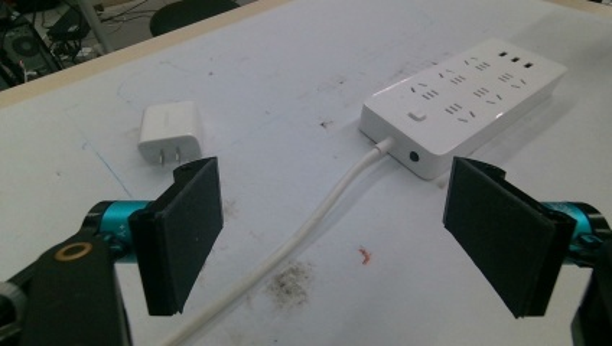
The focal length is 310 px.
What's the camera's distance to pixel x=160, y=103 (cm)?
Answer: 32.3
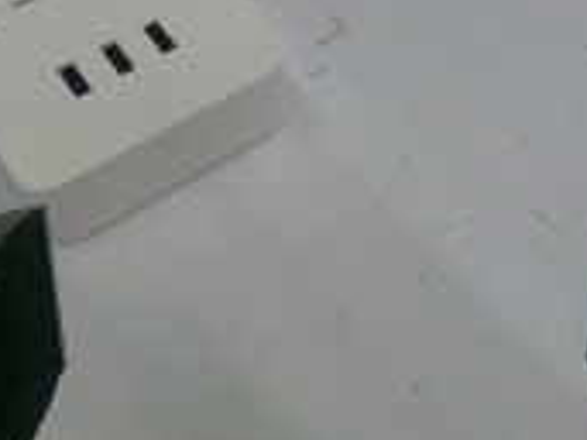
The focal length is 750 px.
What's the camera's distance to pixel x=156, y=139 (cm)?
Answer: 20.4
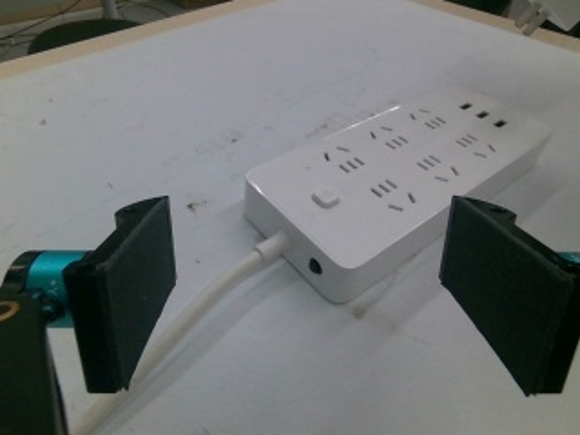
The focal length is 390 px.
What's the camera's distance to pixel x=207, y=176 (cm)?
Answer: 26.4
